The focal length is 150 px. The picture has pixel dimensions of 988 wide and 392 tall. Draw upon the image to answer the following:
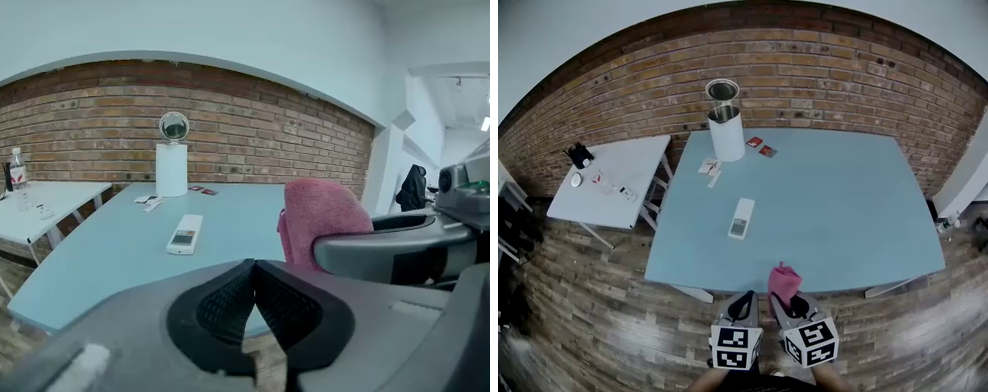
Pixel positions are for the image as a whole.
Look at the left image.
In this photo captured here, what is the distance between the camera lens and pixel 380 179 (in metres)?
1.26

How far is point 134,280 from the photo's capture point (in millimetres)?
211

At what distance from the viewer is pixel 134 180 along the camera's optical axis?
752 millimetres

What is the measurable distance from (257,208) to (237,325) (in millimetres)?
484

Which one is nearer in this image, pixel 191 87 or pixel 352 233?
pixel 352 233

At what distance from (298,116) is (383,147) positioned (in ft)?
3.56

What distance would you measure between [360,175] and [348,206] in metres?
1.69

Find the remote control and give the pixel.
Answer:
(184, 234)

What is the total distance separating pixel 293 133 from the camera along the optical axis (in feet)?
3.16

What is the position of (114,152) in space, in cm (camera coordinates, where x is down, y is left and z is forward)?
(-22.2, 71.1, 67.4)

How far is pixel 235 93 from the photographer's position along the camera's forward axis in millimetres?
778

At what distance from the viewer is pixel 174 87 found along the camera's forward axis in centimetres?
67.2

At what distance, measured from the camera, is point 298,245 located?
113 millimetres

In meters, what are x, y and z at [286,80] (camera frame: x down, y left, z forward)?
(-0.681, -0.237, 0.739)

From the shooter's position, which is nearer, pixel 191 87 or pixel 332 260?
pixel 332 260

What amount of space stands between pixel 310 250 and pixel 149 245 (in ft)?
1.09

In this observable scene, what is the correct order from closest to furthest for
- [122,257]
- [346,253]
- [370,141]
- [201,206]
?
1. [346,253]
2. [122,257]
3. [201,206]
4. [370,141]

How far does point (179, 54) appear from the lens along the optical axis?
1.737 ft
